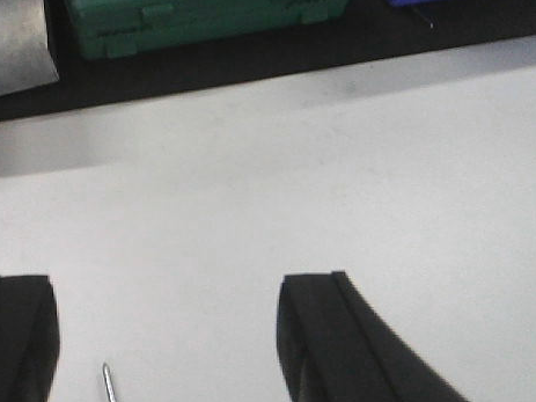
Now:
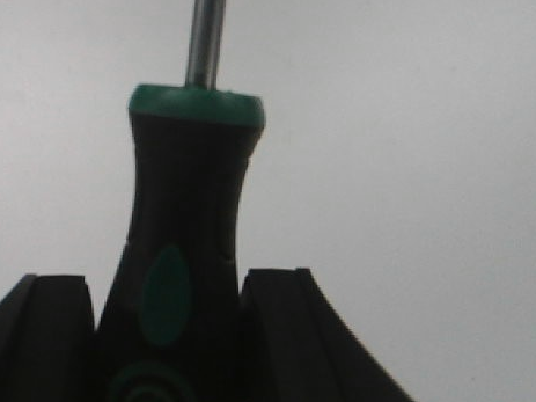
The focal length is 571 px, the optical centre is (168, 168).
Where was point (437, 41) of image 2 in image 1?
[331, 267]
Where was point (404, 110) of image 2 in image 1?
hidden
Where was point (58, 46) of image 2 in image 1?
hidden
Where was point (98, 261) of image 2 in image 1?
out of view
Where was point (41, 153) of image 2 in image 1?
hidden
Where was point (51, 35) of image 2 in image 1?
hidden
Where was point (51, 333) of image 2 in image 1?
on the gripper
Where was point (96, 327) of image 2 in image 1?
on the gripper
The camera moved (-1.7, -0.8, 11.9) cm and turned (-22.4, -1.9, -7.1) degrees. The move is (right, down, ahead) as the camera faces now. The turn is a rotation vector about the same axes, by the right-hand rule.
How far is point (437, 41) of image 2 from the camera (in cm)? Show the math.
Same point in image 1: (331, 267)
Lens distortion: small
Without the rotation = (331, 267) rotated by (22.4, 1.9, 7.1) degrees = (353, 62)
Disparity in x = 353 − 437 = -84 px
Pixels from centre = 353 − 168 = 185 px
Depth = (focal length × move right − pixels from centre × move ahead) / disparity = (571 × (-1.7) − 185 × 11.9) / (-84) = (-970.7 − 2201.5) / (-84) = -3172.2 / (-84) = 37.8 cm
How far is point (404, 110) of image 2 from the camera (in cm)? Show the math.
Same point in image 1: hidden, so can't triangulate
Depth ≈ 36.8 cm
